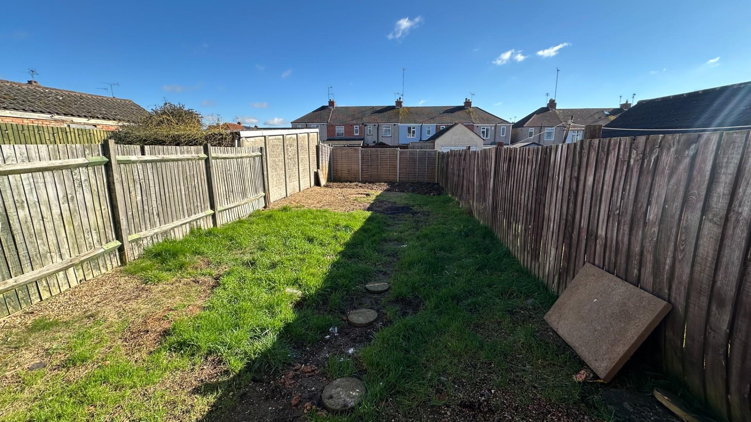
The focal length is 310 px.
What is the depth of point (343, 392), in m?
2.16
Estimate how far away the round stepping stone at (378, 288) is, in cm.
384.2
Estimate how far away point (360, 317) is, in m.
3.17
